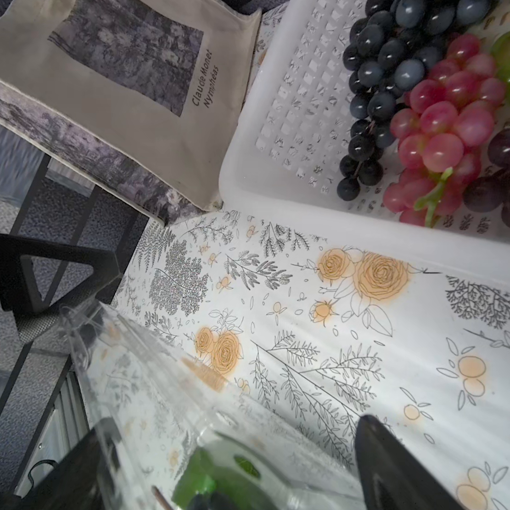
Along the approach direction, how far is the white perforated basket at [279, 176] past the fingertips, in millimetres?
about 183 millimetres
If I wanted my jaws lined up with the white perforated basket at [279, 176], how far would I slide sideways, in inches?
1.4 inches right
